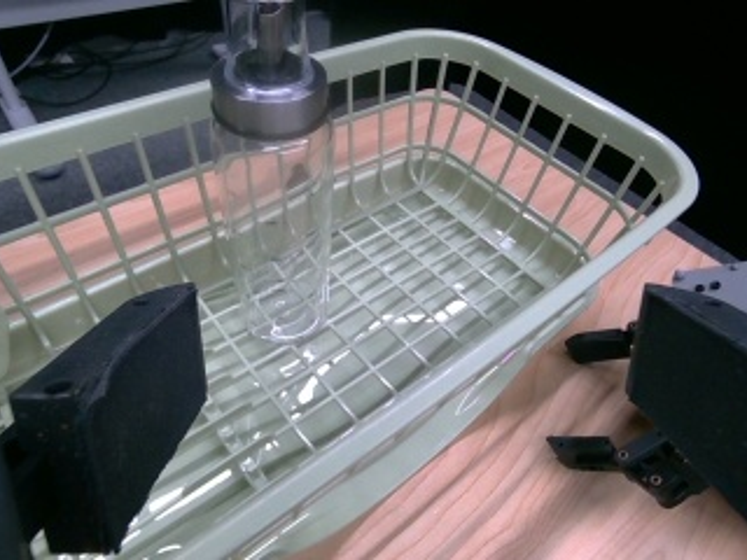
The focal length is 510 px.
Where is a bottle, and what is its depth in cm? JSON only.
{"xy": [271, 127], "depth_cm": 21.0}
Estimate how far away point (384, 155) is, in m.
0.412
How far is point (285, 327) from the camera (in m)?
0.314
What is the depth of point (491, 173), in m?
0.489
